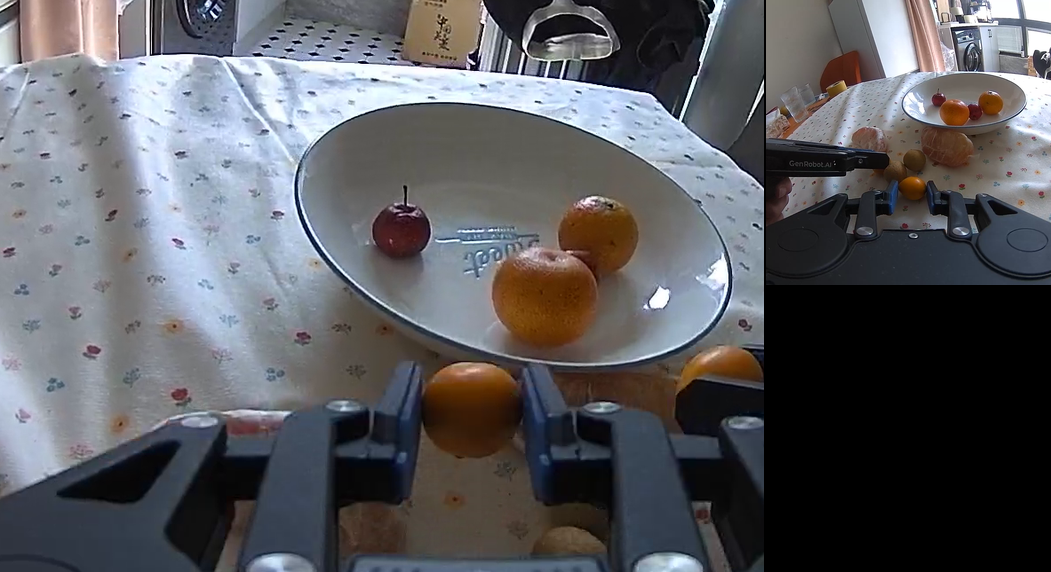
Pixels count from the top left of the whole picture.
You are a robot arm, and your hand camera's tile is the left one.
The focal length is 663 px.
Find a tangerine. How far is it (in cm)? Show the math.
Location: (470, 404)
Edge pixels: (472, 362), (472, 458)
Size in pixels = 458 - 362 = 96 px
Actual size ≈ 2.1 cm
Depth = focal length · actual size / size in pixels = 663 · 2.1 / 96 = 14.5 cm
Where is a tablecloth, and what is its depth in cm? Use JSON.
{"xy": [37, 251], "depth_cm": 25.9}
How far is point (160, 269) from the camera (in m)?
0.263
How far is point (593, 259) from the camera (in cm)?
31.7
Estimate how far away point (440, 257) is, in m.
0.317
